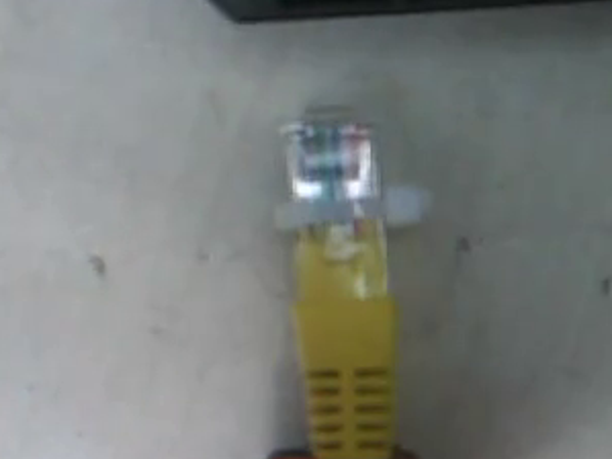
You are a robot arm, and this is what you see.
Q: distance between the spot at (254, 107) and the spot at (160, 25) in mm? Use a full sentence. The distance separating the spot at (254, 107) and the spot at (160, 25) is roughly 15 mm.
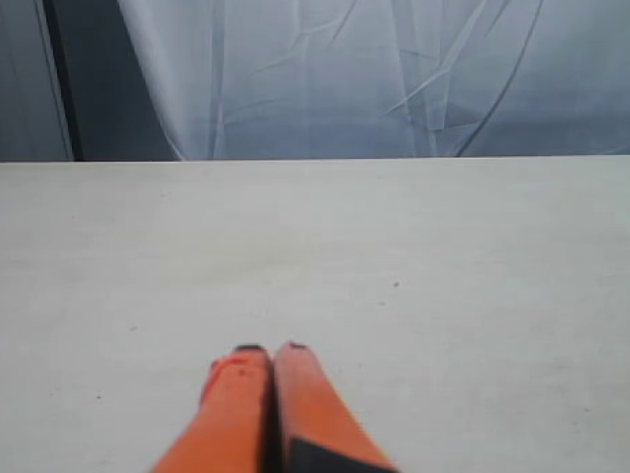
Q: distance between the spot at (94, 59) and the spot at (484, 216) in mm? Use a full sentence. The distance separating the spot at (94, 59) and the spot at (484, 216) is roughly 645 mm.
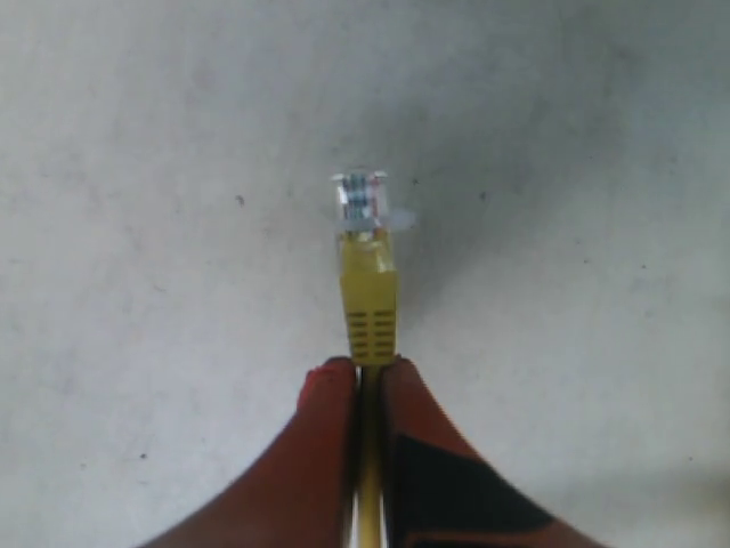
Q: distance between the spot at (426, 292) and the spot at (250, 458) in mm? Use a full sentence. The distance separating the spot at (426, 292) and the spot at (250, 458) is roughly 64 mm.
